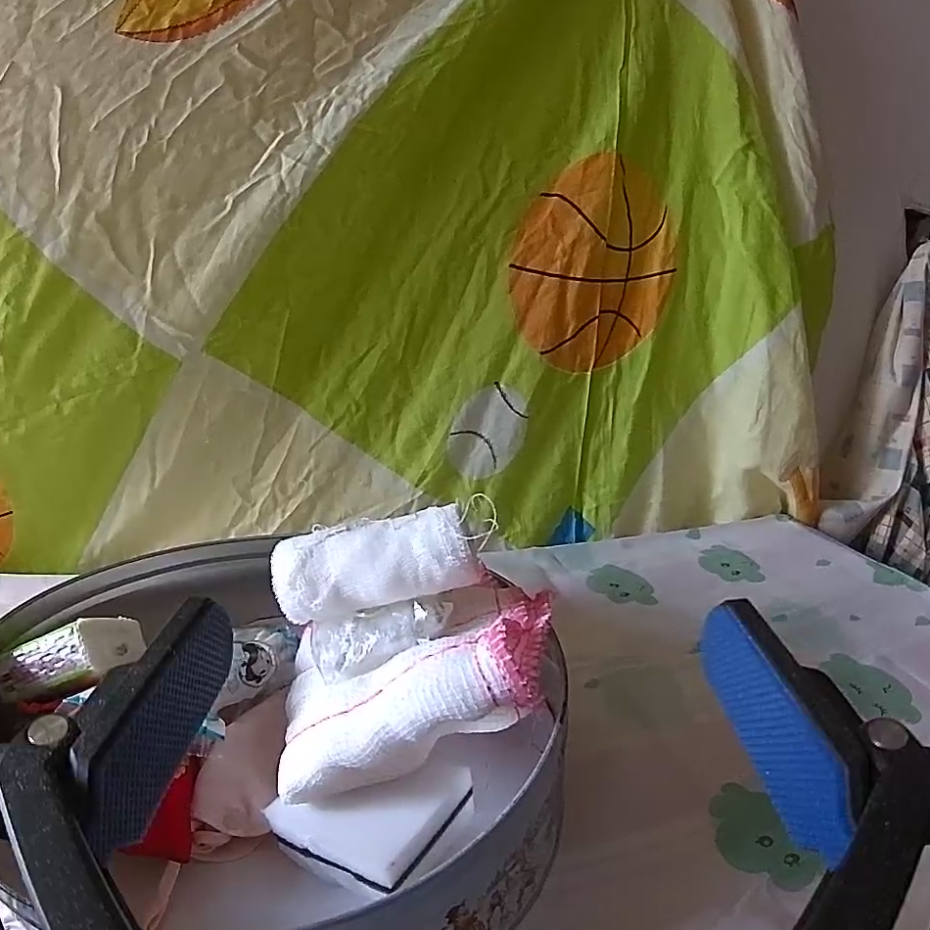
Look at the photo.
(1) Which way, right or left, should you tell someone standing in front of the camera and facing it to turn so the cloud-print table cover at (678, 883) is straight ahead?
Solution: left
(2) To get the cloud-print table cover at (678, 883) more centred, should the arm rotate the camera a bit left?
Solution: no
